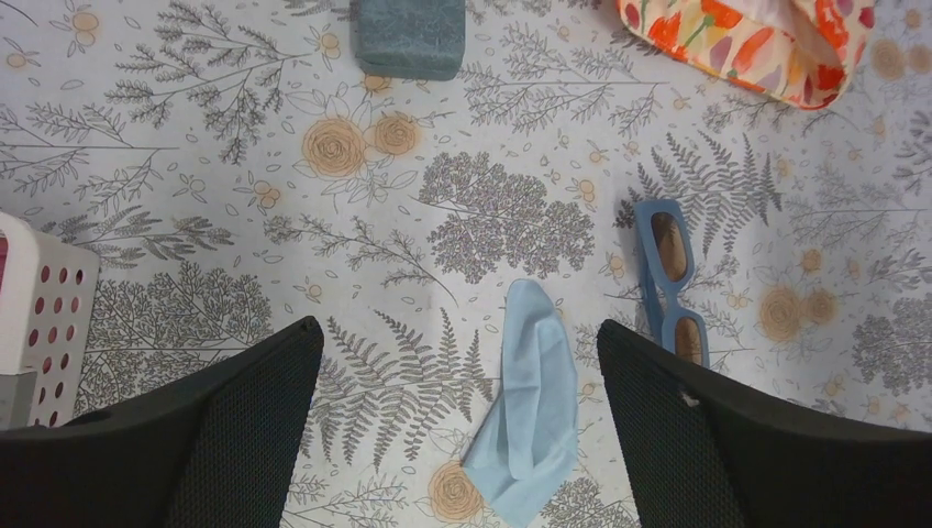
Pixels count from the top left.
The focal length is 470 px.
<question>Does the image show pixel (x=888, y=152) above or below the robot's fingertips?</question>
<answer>above</answer>
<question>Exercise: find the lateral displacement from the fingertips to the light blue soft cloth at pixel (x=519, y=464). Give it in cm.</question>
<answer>3.5 to the right</answer>
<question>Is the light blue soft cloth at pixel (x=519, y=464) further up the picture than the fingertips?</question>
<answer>no</answer>
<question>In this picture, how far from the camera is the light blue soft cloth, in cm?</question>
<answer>30.3</answer>
